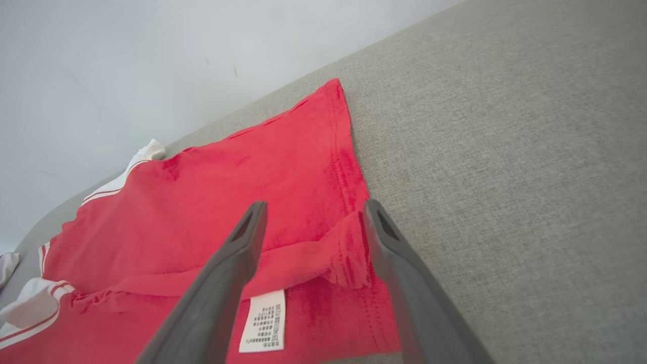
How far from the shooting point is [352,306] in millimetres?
131

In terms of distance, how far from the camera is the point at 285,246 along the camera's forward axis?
16.6 cm

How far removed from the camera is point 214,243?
19.2 cm

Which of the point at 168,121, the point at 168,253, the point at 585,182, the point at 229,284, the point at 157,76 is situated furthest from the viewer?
the point at 168,121

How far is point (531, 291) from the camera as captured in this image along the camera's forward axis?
4.27 inches

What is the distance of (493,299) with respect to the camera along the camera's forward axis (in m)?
0.113

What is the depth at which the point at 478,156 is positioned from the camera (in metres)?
0.151

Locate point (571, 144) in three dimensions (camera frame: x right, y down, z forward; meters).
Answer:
(0.140, -0.031, 0.133)

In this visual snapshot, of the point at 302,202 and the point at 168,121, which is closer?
the point at 302,202

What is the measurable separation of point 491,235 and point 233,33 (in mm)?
464

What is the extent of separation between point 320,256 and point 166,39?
47.2 cm

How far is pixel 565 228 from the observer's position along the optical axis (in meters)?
0.115

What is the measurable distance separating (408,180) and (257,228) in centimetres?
10.7

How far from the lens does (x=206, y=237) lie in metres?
0.200

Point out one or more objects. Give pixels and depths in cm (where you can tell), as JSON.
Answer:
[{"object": "white label", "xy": [265, 321], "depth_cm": 14.1}, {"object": "pale wall", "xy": [126, 60], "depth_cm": 41.8}, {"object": "red shirt", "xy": [228, 192], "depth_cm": 22.5}, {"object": "white sleeve", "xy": [35, 303]}]

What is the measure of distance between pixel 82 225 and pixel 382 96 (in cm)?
41.0

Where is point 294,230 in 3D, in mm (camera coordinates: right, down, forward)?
(-20, 21, 174)

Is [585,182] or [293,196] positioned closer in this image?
[585,182]
